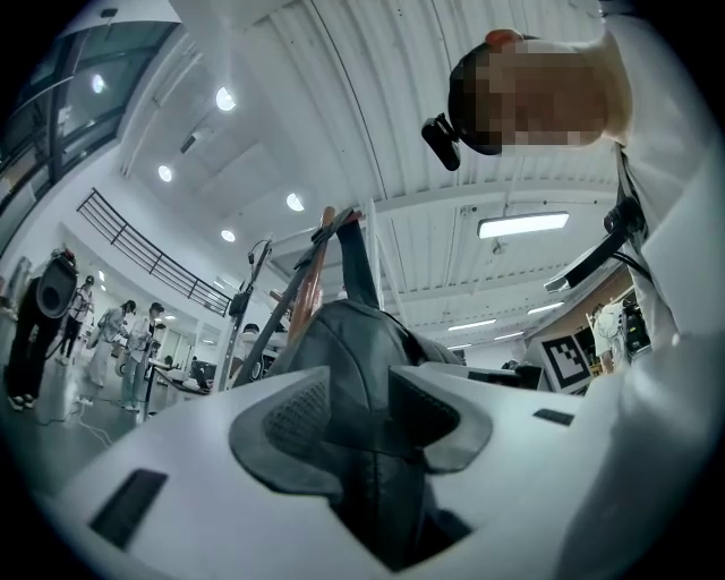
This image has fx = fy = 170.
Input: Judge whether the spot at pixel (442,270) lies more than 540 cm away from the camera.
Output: No
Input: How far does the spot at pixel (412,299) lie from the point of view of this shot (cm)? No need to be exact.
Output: 305 cm
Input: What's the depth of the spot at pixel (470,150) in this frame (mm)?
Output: 1055 mm
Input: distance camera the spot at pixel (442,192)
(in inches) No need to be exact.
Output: 55 in
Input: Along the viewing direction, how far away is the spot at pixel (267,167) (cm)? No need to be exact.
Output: 132 cm
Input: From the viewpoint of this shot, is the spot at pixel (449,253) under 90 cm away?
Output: No
